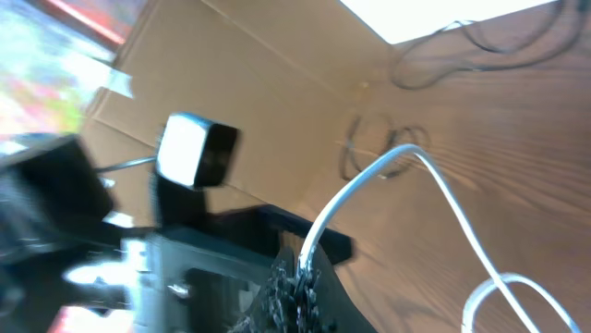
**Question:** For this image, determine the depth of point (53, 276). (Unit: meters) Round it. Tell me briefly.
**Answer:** The camera is separated from point (53, 276) by 0.20 meters.

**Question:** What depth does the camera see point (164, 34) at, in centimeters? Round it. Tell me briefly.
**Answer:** Point (164, 34) lies at roughly 73 centimeters from the camera.

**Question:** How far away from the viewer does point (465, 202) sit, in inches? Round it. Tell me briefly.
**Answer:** The range from the camera to point (465, 202) is 18 inches.

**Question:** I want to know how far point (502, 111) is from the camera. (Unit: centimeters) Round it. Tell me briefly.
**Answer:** Point (502, 111) lies at roughly 48 centimeters from the camera.

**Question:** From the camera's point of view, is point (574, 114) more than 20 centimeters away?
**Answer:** yes

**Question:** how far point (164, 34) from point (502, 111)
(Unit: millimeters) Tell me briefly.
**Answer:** Measured in 3D, the distance from point (164, 34) to point (502, 111) is 738 millimeters.

